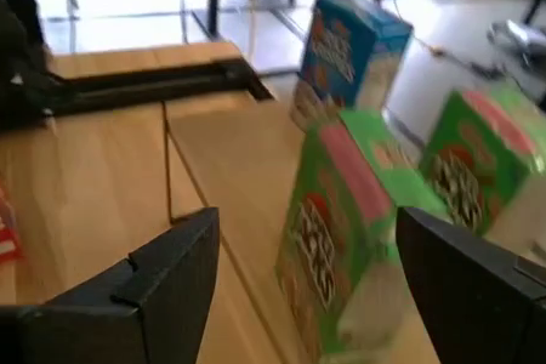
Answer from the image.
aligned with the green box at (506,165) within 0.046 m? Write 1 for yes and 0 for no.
0

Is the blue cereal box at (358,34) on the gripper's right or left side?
right

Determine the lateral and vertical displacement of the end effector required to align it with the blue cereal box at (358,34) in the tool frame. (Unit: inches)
2.0 in to the right / 1.5 in up

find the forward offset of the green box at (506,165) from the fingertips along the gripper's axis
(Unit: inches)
about 3.4 in

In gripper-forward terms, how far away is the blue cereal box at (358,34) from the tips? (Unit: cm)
about 20.9 cm

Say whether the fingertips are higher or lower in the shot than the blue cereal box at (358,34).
lower

